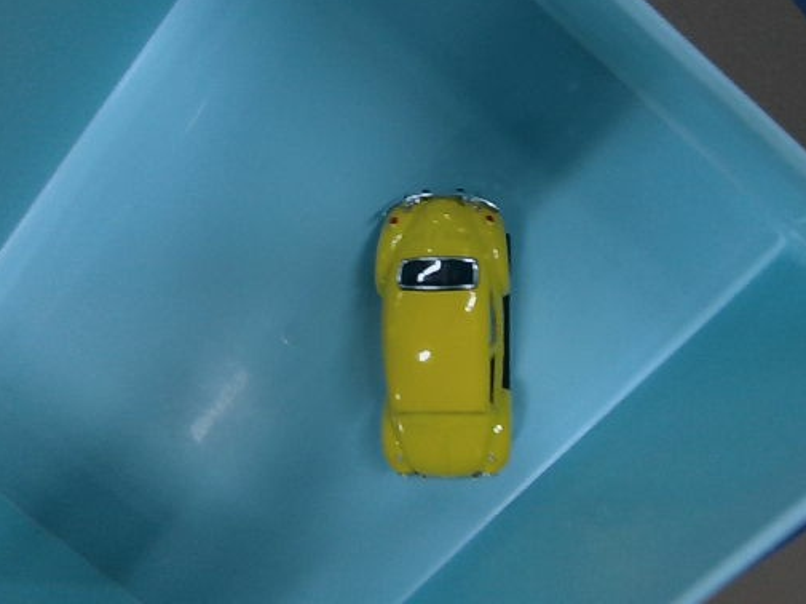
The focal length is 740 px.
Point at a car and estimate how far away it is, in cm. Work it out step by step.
Pixel: (444, 245)
Edge pixels: (442, 195), (445, 476)
Apparent size = sqrt((445 - 442)**2 + (476 - 195)**2) = 281 px
Physical size ~ 9.7 cm
Distance from the camera = focal length * physical size / apparent size = 740 * 9.7 / 281 = 25.5 cm
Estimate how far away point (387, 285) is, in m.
0.246
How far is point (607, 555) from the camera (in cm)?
22.0
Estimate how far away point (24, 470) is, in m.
0.314
